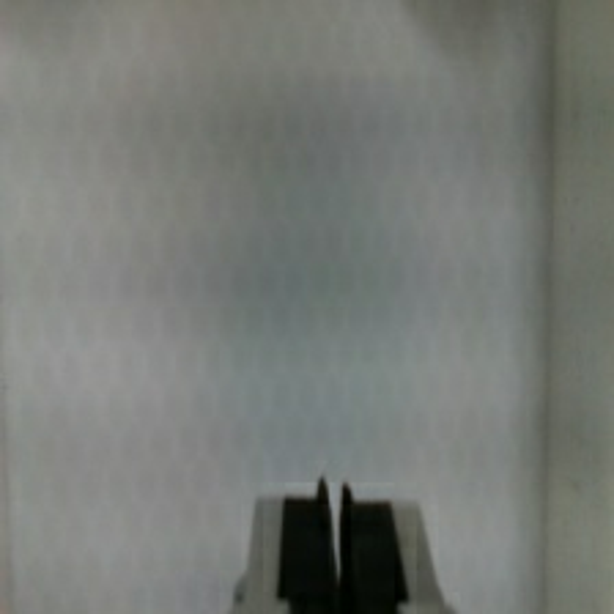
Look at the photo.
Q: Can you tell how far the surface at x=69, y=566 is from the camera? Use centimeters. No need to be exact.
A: 12 centimeters
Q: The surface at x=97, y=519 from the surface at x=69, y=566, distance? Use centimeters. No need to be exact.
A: 1 centimeter
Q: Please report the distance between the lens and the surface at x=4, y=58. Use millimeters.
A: 110 millimeters
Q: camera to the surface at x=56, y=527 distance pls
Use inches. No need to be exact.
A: 5 inches
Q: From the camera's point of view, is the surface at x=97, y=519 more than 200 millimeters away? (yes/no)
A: no
